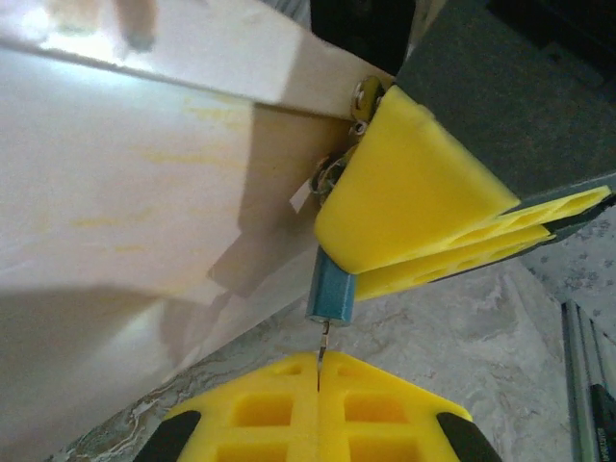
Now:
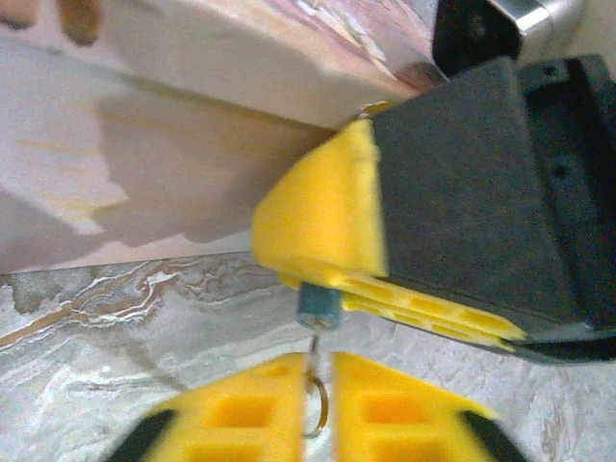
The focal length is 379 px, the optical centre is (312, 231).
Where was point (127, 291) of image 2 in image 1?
[118, 427]
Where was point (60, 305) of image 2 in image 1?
[67, 455]
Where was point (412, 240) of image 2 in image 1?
moved
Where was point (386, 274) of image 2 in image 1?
moved
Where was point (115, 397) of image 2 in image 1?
out of view
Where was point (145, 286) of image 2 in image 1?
[132, 418]
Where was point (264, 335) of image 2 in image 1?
hidden
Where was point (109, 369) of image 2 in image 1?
out of view
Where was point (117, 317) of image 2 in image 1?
[112, 452]
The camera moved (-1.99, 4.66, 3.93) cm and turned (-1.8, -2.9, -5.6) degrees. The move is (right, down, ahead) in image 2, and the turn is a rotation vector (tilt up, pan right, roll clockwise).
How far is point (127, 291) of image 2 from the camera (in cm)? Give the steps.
Match in image 1: (118, 427)
Lens distortion: small
Corrected for the turn = (118, 427) rotated by (1.8, 2.9, 5.6) degrees = (127, 389)
Shift in y = 389 - 291 = 98 px
Pixels from centre = 389 - 231 = 158 px
Depth = (focal length * move down - pixels from centre * move ahead) / shift = (379 * 4.66 - 158 * 3.93) / 98 = (1766.14 - 620.94) / 98 = 1145.2 / 98 = 11.7 cm
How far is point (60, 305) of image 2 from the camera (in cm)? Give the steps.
Match in image 1: (67, 455)
Lens distortion: small
Corrected for the turn = (67, 455) rotated by (1.8, 2.9, 5.6) degrees = (78, 410)
Shift in y = 410 - 305 = 105 px
Pixels from centre = 410 - 231 = 179 px
Depth = (focal length * move down - pixels from centre * move ahead) / shift = (379 * 4.66 - 179 * 3.93) / 105 = (1766.14 - 703.47) / 105 = 1062.67 / 105 = 10.1 cm
